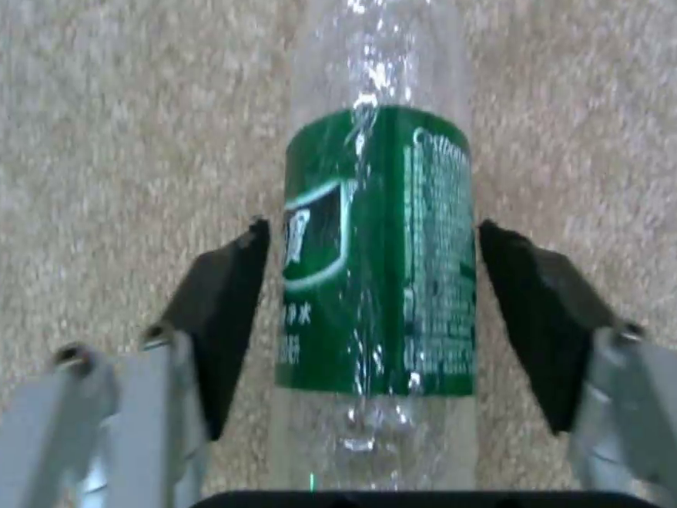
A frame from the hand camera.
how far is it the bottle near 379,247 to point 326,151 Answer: 0.026 m
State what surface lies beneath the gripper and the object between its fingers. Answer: A speckled beige carpet-like surface lies beneath them.
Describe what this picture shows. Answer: A clear plastic bottle with a green label sits between the two black-tipped fingers of a gripper, above a speckled beige surface.
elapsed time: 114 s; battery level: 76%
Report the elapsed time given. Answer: 114 s
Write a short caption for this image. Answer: Gripper around a green-labeled bottle
